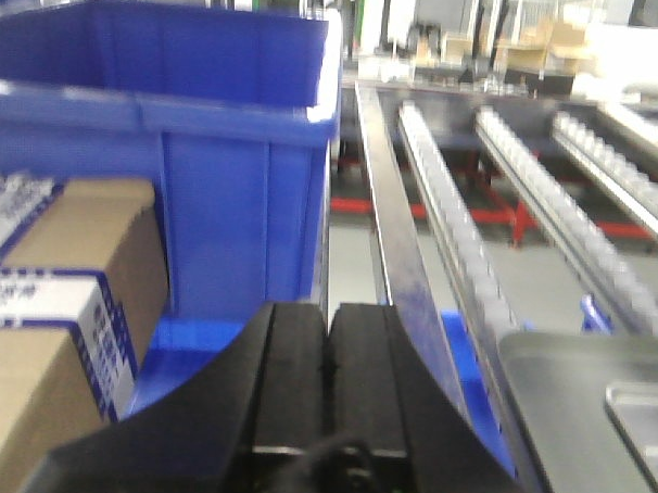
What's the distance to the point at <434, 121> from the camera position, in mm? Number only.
1023
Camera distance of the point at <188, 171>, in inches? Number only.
13.3
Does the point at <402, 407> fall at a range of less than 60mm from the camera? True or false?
false
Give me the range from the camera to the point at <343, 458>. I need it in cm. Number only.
7.3
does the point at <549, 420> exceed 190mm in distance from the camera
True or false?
true
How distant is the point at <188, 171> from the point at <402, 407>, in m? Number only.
0.283
